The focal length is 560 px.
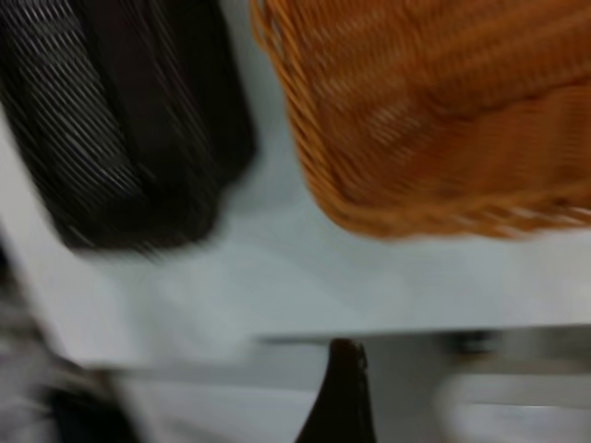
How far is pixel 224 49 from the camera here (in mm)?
391

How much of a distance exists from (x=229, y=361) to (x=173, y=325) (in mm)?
83

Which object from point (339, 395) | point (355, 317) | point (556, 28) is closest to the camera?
point (339, 395)

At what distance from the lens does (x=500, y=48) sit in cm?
28.6

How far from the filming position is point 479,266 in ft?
1.112

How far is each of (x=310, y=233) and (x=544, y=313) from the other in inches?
6.61

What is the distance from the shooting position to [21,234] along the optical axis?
0.769 meters

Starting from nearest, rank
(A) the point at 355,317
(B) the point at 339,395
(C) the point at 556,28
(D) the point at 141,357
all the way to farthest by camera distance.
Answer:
(B) the point at 339,395, (C) the point at 556,28, (A) the point at 355,317, (D) the point at 141,357

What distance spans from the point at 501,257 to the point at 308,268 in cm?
15.2

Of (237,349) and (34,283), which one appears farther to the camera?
(34,283)

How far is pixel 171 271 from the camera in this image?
0.560 meters

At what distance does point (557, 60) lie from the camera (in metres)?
0.272

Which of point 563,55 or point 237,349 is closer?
point 563,55

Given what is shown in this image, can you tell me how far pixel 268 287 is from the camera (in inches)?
18.55

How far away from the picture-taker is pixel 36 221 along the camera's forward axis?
2.381 ft

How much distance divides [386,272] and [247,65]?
0.177 m

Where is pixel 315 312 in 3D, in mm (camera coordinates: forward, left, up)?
(444, -20, -68)

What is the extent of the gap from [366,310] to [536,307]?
122 mm

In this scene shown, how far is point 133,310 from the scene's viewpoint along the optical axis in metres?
0.635

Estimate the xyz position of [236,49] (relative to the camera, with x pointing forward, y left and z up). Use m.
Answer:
(0.404, 0.038, 0.127)

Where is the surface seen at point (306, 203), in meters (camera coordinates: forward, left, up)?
(0.414, -0.012, 0.017)

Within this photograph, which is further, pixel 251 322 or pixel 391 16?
pixel 251 322

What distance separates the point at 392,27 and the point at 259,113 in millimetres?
136
